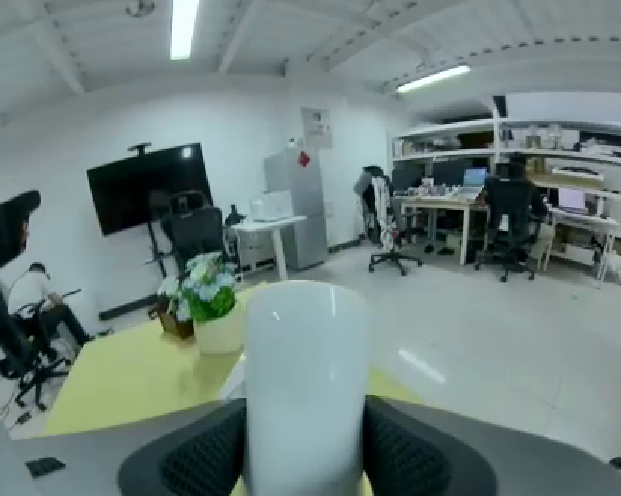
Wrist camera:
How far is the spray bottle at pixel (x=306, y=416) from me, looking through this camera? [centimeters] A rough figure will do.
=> Around 7 cm.
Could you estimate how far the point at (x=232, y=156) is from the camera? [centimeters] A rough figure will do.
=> Around 278 cm.
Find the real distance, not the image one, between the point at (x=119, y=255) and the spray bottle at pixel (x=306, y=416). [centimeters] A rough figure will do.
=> Around 309 cm.
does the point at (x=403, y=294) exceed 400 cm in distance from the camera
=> No.
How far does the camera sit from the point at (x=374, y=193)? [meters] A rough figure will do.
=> Around 2.42 m.
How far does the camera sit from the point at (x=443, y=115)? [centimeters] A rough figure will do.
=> Around 437 cm.
